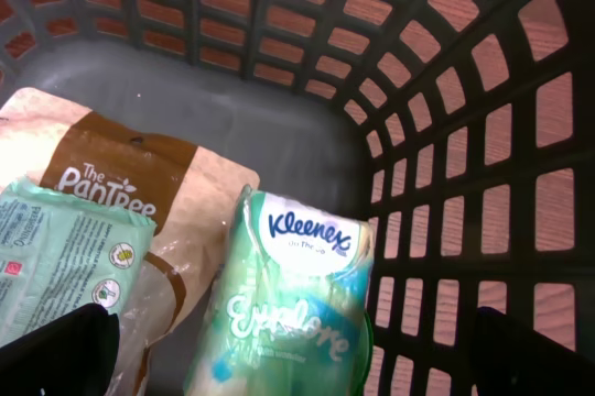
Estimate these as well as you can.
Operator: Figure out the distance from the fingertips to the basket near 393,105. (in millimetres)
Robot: 156 mm
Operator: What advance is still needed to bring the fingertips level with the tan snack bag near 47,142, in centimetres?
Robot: 11.9 cm
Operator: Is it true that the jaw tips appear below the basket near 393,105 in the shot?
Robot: yes
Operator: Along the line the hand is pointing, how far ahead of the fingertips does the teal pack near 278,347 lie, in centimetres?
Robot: 1.1 cm
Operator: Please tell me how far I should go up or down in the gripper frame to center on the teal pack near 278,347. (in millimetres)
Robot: 20 mm down
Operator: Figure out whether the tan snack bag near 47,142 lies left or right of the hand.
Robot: left
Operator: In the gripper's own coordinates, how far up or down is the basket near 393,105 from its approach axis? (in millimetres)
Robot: 30 mm up
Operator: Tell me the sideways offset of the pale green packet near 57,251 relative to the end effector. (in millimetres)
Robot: 107 mm left
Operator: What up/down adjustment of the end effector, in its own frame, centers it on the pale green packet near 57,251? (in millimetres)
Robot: 25 mm down
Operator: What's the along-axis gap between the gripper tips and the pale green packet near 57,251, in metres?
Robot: 0.070 m
